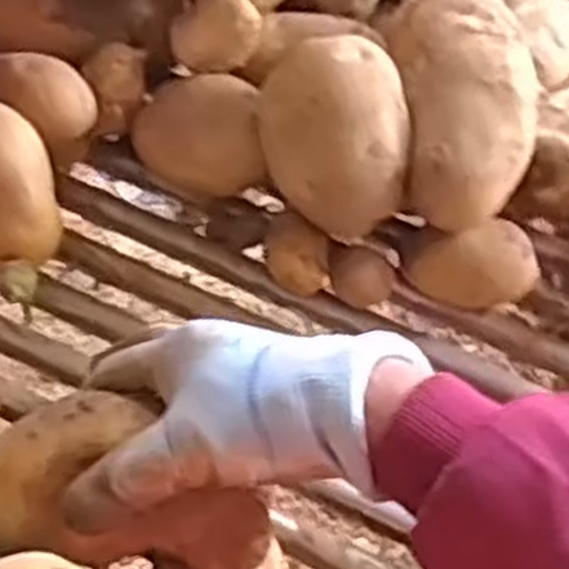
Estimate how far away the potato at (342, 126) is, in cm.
50.2
